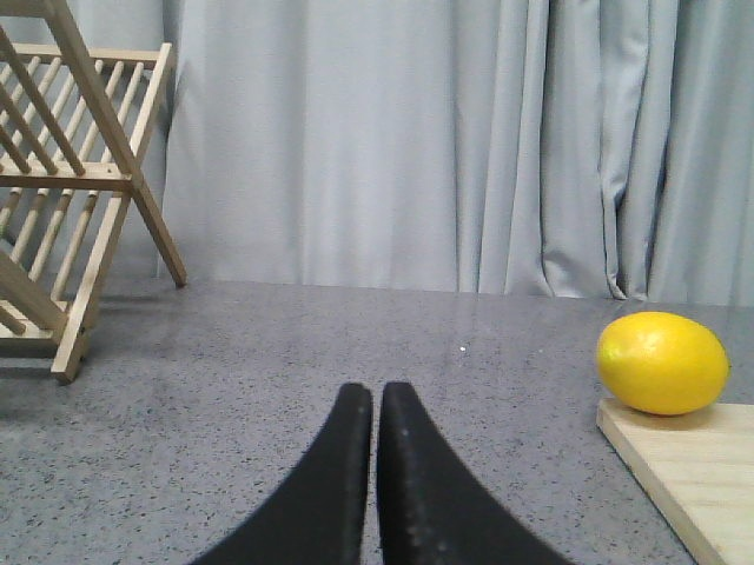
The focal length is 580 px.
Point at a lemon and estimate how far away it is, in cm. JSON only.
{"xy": [663, 364], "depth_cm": 34.6}
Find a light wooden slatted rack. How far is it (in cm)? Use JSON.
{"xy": [90, 94], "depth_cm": 43.7}
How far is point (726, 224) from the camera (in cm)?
73.0
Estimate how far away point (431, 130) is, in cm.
69.0
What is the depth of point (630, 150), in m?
0.678
